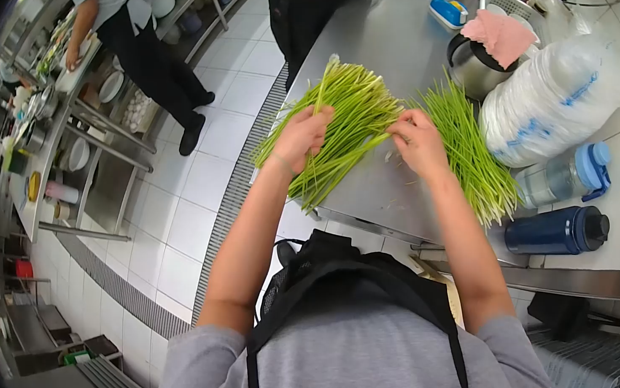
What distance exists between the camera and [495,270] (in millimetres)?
277

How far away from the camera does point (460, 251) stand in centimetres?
32.1

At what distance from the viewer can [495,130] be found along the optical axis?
0.368m

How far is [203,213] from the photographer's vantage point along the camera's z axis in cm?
143.0

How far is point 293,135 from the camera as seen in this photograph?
0.335 meters

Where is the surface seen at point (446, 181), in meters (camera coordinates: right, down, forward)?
(0.198, -0.018, 0.341)

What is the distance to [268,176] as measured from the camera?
33.1 centimetres

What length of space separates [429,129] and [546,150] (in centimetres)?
20.7

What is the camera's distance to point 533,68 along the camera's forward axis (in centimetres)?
21.5

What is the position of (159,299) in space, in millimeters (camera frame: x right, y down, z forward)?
(-1003, 656, 1369)

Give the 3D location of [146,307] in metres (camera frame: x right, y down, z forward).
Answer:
(-1.167, 0.753, 1.408)

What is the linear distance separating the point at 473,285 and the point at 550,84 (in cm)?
29.1

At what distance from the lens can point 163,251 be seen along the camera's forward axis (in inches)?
55.31

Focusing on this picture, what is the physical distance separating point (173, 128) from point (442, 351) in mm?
1901

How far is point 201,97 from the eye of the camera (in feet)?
5.126

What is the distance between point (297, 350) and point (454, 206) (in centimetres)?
28.6

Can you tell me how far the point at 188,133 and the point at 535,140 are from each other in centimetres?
168.4
